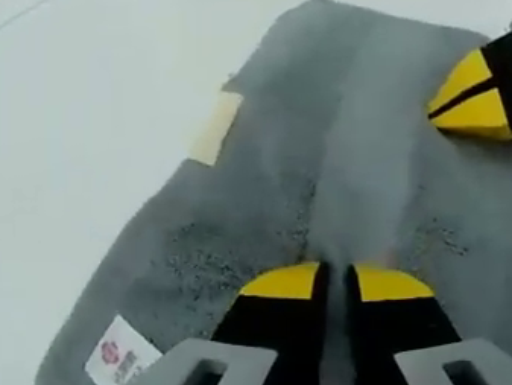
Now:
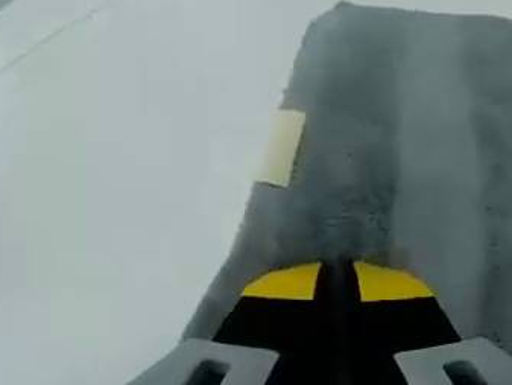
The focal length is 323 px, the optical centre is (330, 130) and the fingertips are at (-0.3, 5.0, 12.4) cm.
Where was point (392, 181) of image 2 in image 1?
[318, 170]
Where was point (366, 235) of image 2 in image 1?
[281, 221]
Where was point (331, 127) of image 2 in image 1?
[269, 113]
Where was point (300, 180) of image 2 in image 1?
[226, 161]
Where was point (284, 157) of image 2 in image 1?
[216, 137]
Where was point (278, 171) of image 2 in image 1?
[208, 150]
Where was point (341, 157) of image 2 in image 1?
[272, 143]
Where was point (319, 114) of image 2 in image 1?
[260, 100]
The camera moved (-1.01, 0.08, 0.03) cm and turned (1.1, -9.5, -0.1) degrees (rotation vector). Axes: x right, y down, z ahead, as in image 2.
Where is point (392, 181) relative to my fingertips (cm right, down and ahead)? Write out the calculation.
In image 1: (318, 170)
Lens distortion: too large to triangulate
Depth ≈ 14.3 cm
Right of the camera = (x - centre x) · depth / focal length = (392 - 330) · 14.3 / 323 = 2.7 cm
Down from the camera = (y - centre y) · depth / focal length = (181 - 130) · 14.3 / 323 = 2.3 cm
Offset = (right, down, depth) - fingertips = (2.7, 2.3, 14.3) - (-0.3, 5.0, 12.4) = (3.0, -2.7, 1.9) cm
Between the fingers? no
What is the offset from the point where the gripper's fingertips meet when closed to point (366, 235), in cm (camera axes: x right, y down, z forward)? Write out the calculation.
In image 1: (281, 221)
Lens distortion: too large to triangulate
Depth ≈ 12.7 cm
Right of the camera ≈ 1.5 cm
Down from the camera ≈ 4.3 cm
Offset = (right, down, depth) - fingertips = (1.5, 4.3, 12.7) - (-0.3, 5.0, 12.4) = (1.8, -0.7, 0.3) cm
Between the fingers? yes
